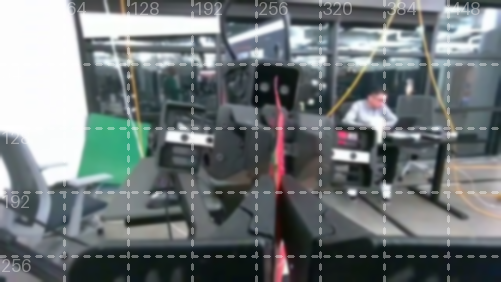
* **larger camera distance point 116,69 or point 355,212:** point 116,69
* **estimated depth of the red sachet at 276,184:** 0.10 m
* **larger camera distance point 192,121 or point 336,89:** point 336,89
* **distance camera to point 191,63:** 3.35 m
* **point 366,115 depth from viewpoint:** 2.77 m
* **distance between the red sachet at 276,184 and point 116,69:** 3.69 m
